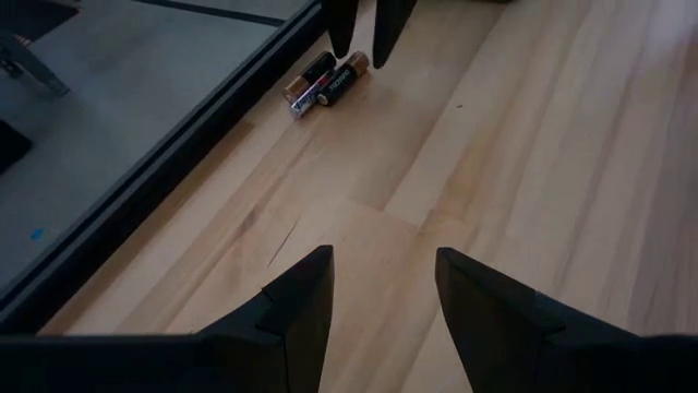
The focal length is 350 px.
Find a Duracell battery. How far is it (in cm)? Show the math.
Location: (323, 64)
Edge pixels: (285, 98), (333, 56)
Apparent size = sqrt((333 - 285)^2 + (98 - 56)^2) = 64 px
Physical size: about 4.8 cm
Distance = focal length * physical size / apparent size = 350 * 4.8 / 64 = 26.2 cm
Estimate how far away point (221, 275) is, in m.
0.188
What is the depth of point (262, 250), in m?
0.192
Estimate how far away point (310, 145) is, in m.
0.230
